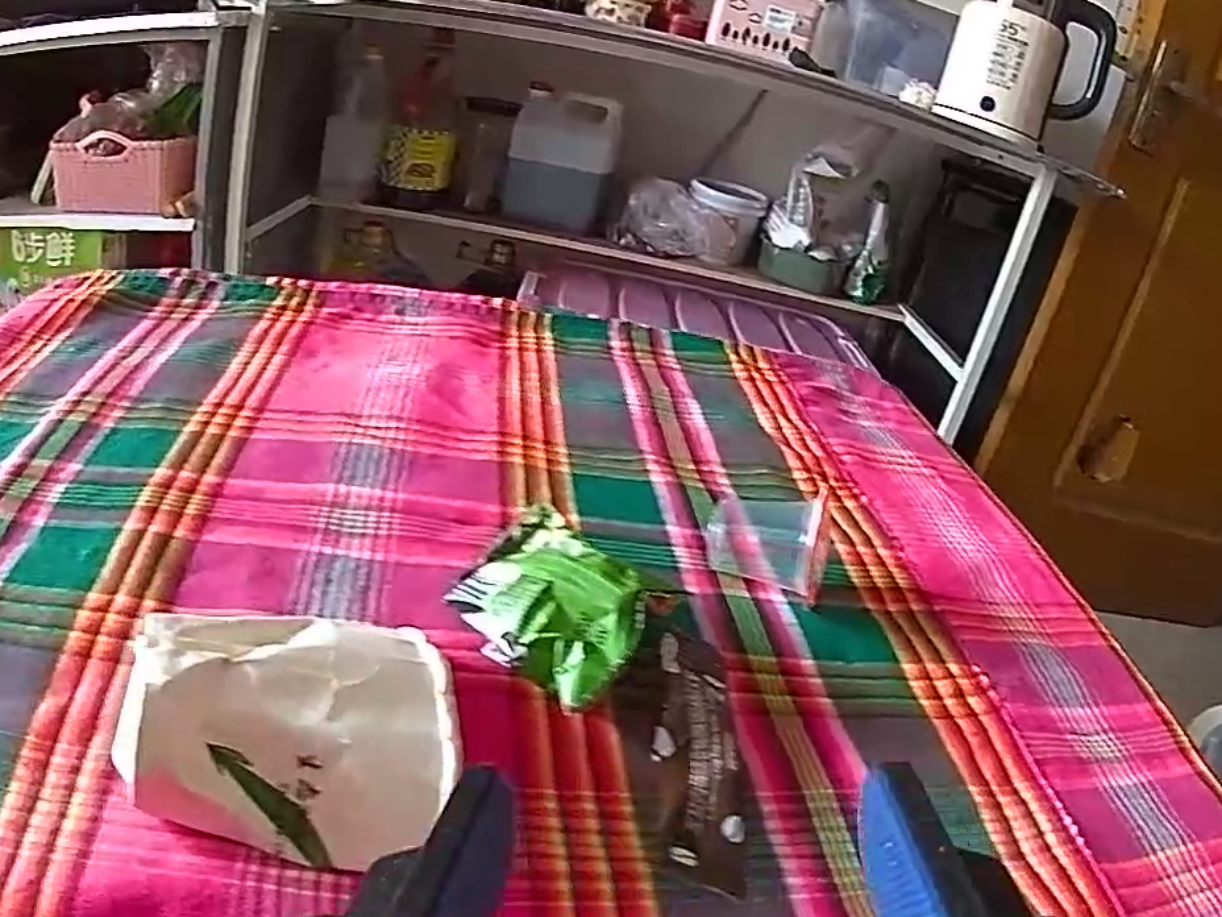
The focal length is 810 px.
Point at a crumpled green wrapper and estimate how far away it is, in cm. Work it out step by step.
Location: (561, 615)
Endpoints: (508, 666), (598, 548)
Size in the image = √((598 - 508)² + (666 - 548)²) = 148 px
True size ≈ 4.4 cm
Depth = focal length · true size / size in the image = 810 · 4.4 / 148 = 24.1 cm
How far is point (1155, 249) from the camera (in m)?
1.01
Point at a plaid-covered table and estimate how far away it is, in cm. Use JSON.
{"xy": [298, 484], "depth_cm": 28.6}
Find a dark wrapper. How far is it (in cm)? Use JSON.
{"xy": [694, 759], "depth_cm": 22.2}
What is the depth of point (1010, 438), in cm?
118.6
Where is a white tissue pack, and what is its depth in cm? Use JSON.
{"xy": [294, 734], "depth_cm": 16.8}
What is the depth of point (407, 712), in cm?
18.3
